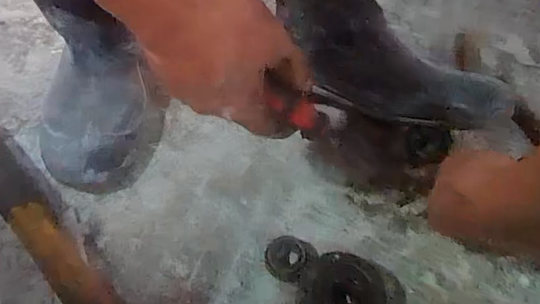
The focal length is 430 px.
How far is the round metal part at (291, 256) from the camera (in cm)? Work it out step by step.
Edge pixels: (305, 241), (275, 278)
Real size: about 4.0 cm
Size in the image = sqrt((305 - 275)^2 + (278 - 241)^2) = 48 px
Distance from the camera = focal length * real size / size in the image = 430 * 4.0 / 48 = 35.8 cm
